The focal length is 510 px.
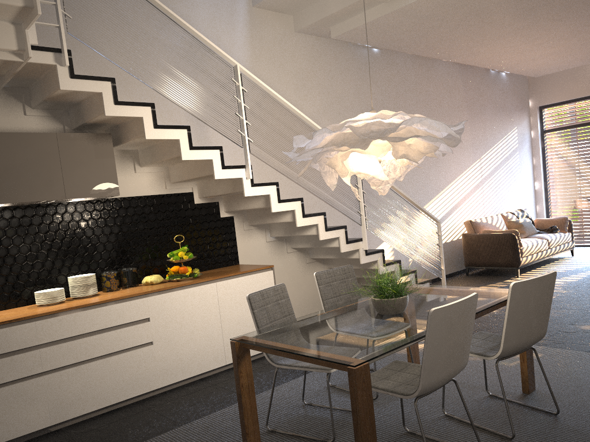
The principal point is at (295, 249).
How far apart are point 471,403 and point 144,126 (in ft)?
10.3

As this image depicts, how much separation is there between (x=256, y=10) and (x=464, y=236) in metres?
4.76

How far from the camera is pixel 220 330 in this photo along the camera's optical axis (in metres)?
4.73

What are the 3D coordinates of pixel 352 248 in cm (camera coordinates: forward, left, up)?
(552, -62, 1)

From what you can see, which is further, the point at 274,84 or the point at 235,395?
the point at 274,84

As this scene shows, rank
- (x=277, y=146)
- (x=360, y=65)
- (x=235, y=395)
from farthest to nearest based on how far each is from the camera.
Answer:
1. (x=360, y=65)
2. (x=277, y=146)
3. (x=235, y=395)

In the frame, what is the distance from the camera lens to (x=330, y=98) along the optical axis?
6.59m

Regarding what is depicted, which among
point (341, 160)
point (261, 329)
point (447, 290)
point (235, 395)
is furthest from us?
point (235, 395)

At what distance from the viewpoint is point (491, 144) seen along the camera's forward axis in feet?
30.9

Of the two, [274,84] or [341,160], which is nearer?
[341,160]

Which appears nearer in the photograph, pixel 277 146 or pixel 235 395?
pixel 235 395

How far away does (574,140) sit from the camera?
1009 cm

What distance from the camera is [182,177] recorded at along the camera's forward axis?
4871mm

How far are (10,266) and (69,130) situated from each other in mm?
1254

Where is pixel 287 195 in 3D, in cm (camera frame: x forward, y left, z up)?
(610, 9, 64)

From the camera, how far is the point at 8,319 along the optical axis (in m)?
3.60

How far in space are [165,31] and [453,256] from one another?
6077mm

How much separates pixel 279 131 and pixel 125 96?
147cm

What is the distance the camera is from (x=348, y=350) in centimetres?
256

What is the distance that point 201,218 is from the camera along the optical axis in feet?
17.4

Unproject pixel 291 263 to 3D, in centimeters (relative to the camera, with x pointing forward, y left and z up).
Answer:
(613, 4, -17)

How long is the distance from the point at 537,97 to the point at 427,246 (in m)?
5.97

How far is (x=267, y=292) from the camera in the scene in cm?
351
